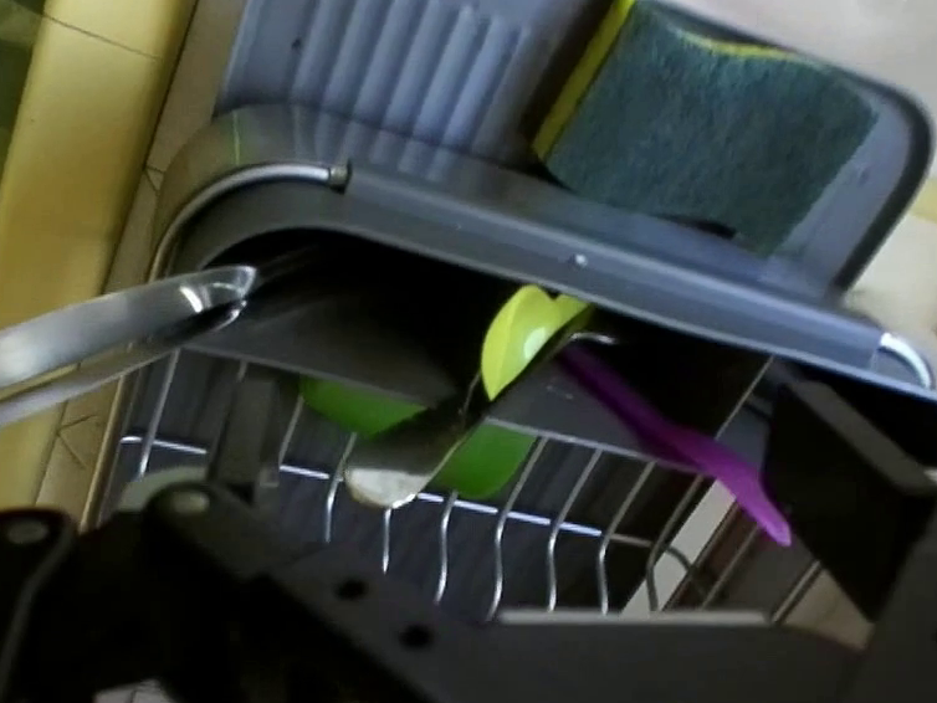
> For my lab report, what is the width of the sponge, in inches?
2.8 in
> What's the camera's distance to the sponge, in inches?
14.0 in
